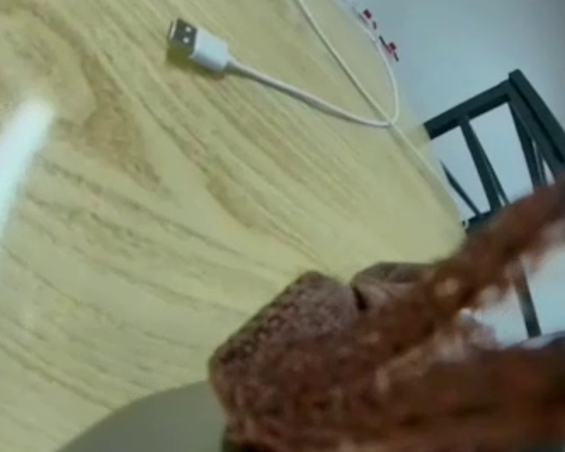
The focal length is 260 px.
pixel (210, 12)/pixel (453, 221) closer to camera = pixel (210, 12)
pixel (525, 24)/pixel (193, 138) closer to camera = pixel (193, 138)
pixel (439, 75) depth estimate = 1401 millimetres
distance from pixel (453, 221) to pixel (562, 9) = 2043 millimetres
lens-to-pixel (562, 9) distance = 639 millimetres
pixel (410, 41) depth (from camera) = 1290 millimetres
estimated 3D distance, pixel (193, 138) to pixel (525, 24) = 2109 millimetres
